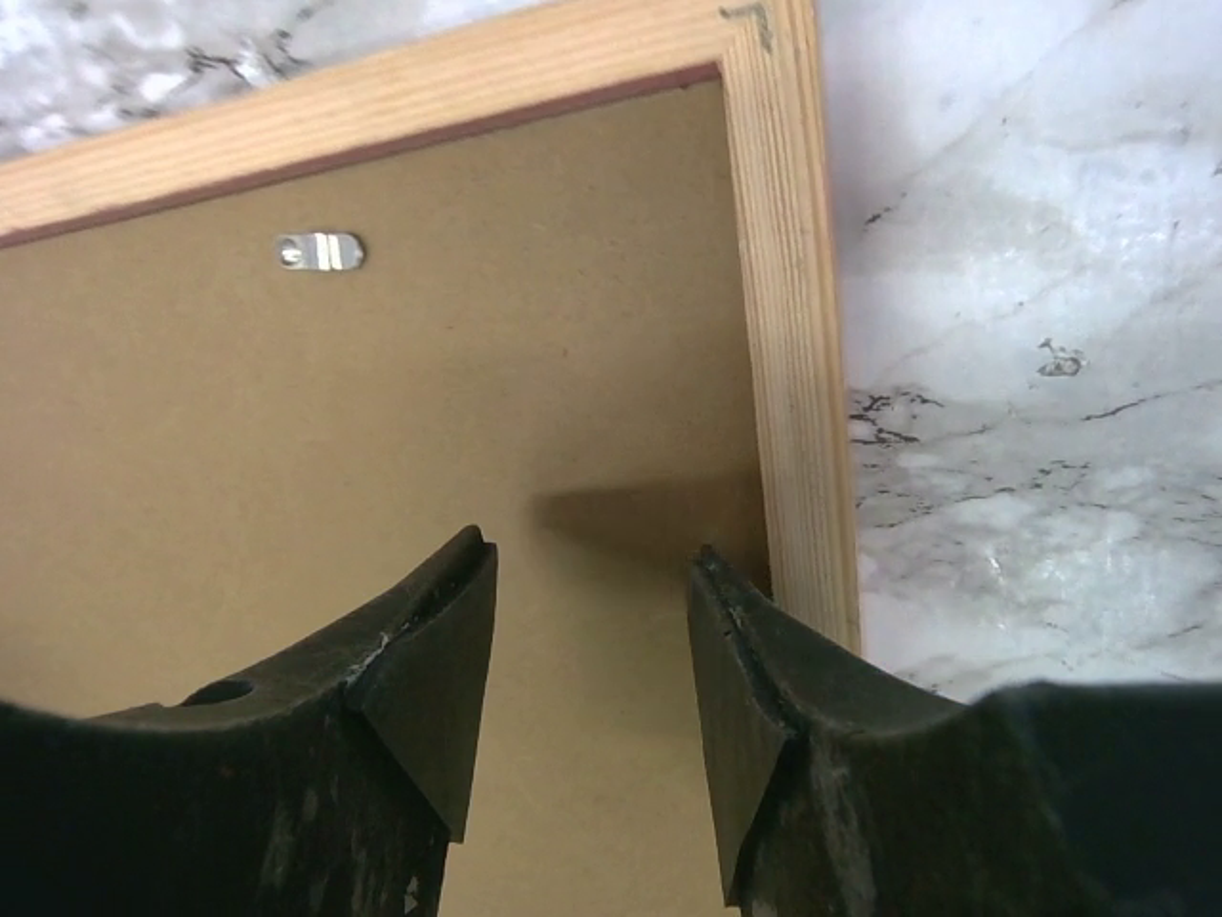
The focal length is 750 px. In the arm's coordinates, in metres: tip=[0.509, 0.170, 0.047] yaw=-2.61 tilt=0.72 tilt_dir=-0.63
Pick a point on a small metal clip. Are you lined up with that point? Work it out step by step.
Small metal clip: pixel (312, 249)
Spot straight below the gripper: (618, 534)
Offset right in the image ≈ -0.071 m
Offset up in the image ≈ 0.064 m
Image right, in the arm's axes = (cos(yaw), sin(yaw)) = (cos(-2.61), sin(-2.61)) = (-0.862, -0.507)
Image up, in the arm's axes = (-sin(yaw), cos(yaw)) = (0.507, -0.862)
Move = offset right * image right + offset up * image up = -0.071 * (-0.862, -0.507) + 0.064 * (0.507, -0.862) = (0.094, -0.019) m
New position = tip + move = (0.509, 0.170) + (0.094, -0.019) = (0.603, 0.151) m
Distance to move = sqrt(0.094^2 + (-0.019)^2) = 0.096 m
Lined up (within 0.02 m)? 0.096 >= 0.02, so no
